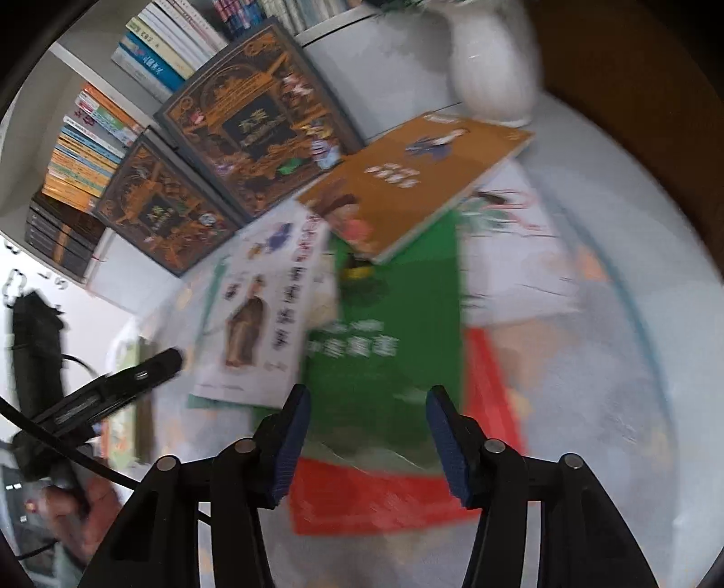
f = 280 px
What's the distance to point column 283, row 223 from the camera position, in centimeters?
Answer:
Point column 283, row 223 sits about 32.2 centimeters away.
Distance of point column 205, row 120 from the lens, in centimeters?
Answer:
23.0 centimeters.
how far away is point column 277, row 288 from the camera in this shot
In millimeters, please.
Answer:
About 260 millimeters.
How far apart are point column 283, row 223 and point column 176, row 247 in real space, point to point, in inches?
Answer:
It comes to 9.1 inches.
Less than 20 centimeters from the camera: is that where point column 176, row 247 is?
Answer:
no
